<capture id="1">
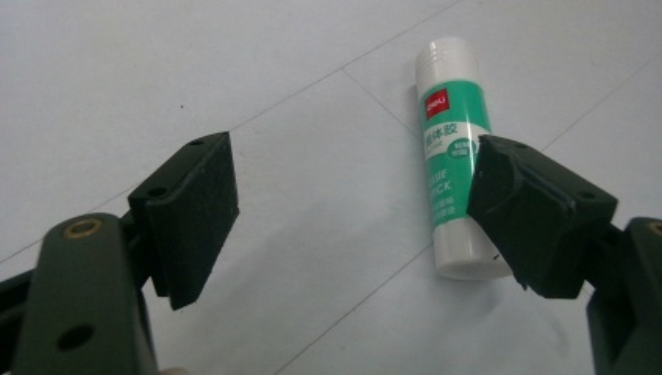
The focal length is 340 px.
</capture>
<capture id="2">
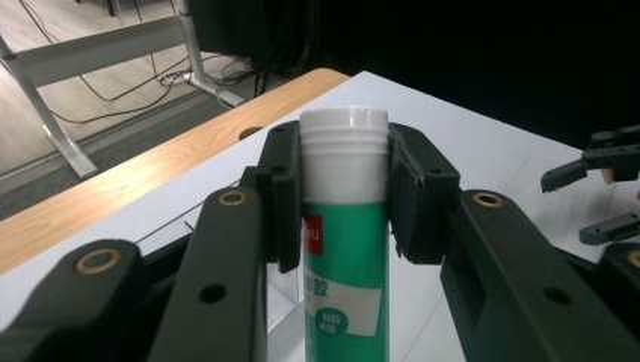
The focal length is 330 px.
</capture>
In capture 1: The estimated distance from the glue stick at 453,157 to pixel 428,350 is 2.6 inches.
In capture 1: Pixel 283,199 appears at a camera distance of 5.4 inches.
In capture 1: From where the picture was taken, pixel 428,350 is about 4.4 inches away.
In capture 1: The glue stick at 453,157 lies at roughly 4.6 inches from the camera.
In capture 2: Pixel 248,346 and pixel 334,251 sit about 2.1 inches from each other.
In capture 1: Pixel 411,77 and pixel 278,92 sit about 2.6 inches from each other.
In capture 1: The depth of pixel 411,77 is 6.6 inches.
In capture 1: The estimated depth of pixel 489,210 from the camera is 3.6 inches.
